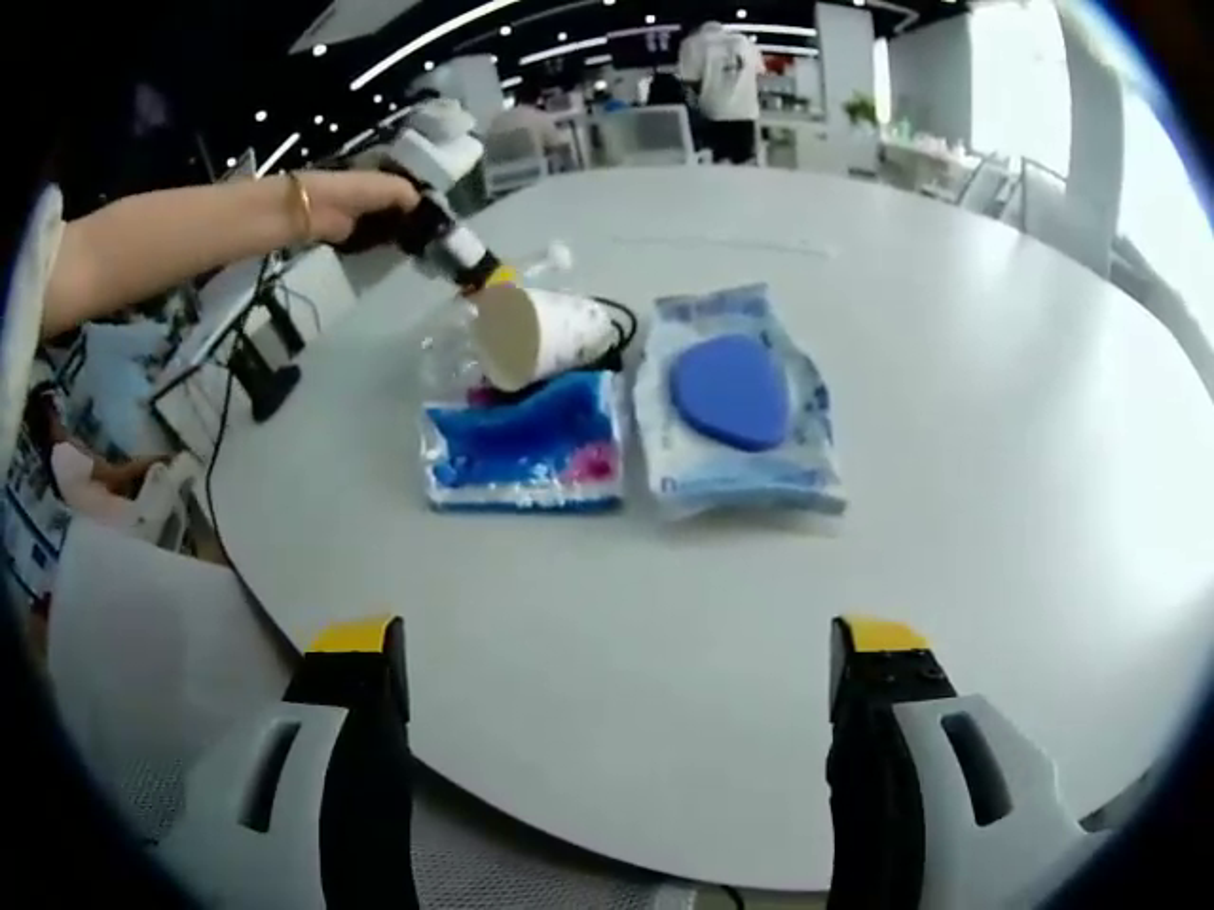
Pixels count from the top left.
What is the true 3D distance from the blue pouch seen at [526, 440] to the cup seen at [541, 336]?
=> I get 2.6 inches.
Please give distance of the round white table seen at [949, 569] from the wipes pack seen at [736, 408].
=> It comes to 6.5 inches.
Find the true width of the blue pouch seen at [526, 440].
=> It measures about 2.6 inches.
